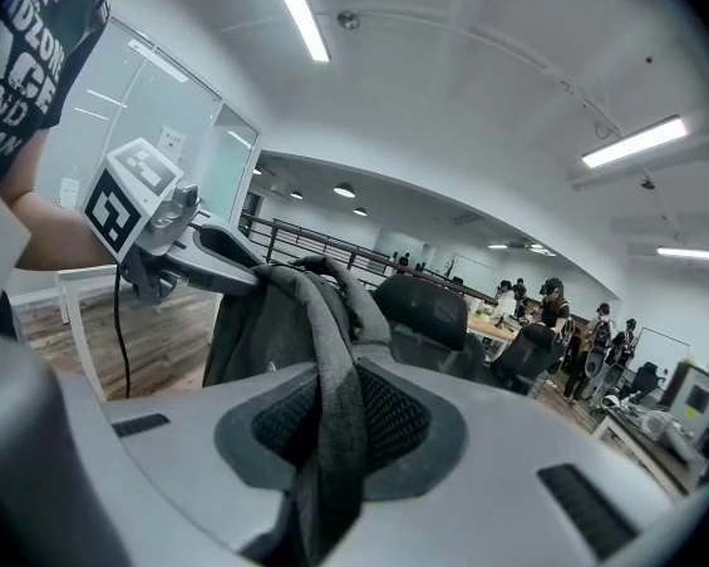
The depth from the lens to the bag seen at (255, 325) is 0.15 m.
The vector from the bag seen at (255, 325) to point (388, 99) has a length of 3.47 m.
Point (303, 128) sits 2.42 m from the camera.
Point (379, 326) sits 0.13 m from the camera.
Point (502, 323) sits 2.00 m from the camera.
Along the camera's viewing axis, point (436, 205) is 4.44 m out.
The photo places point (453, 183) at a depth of 2.35 m.
